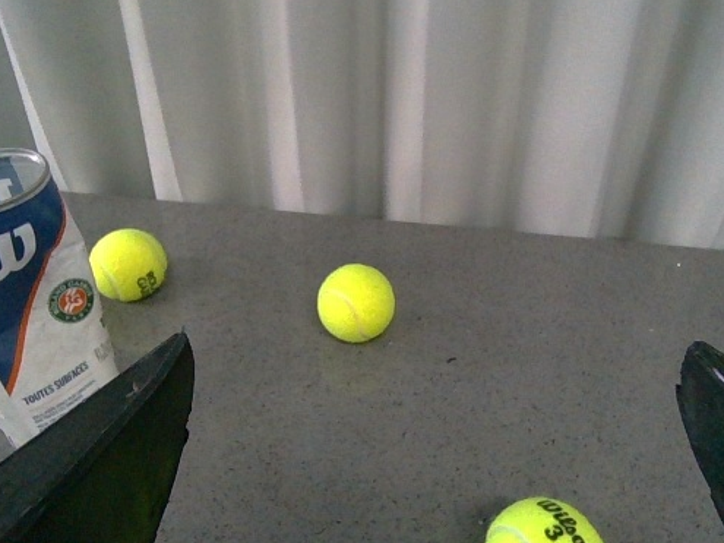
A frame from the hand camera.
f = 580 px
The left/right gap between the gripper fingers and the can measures 8 in to the left.
